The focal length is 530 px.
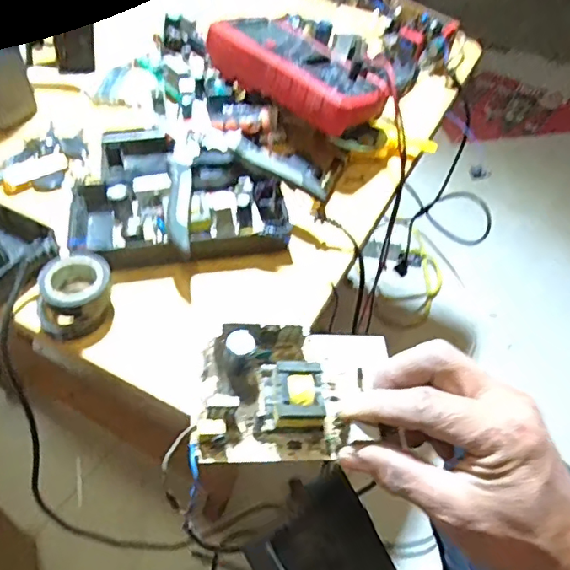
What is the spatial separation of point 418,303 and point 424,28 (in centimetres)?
61.0

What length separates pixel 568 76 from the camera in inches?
70.95

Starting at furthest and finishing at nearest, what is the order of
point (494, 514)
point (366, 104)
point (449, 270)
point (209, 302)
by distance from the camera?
1. point (449, 270)
2. point (366, 104)
3. point (209, 302)
4. point (494, 514)

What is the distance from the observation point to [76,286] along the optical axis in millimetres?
409

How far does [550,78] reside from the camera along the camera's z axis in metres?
1.82

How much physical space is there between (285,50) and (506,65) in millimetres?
1632

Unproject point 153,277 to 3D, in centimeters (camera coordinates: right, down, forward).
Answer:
(-10.7, -0.6, 42.8)

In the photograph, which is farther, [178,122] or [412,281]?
[412,281]

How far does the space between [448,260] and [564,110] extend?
0.77m

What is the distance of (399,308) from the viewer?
1.13 m

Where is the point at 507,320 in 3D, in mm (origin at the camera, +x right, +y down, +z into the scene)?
(461, 74, 1093)

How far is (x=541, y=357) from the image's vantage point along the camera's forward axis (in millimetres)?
1059

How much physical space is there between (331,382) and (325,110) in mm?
268

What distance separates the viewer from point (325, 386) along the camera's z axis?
0.33 m

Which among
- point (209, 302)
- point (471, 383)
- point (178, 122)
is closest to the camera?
point (471, 383)

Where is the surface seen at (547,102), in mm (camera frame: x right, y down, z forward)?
(803, -558, 1610)

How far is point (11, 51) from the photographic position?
0.51 metres

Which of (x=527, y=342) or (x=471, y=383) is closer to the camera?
(x=471, y=383)

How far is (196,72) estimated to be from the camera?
573 mm

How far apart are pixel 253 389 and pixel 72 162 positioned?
0.33 metres

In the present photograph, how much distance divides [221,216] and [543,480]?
30.1cm

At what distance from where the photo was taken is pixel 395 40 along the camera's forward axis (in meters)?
0.68

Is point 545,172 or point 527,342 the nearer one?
point 527,342
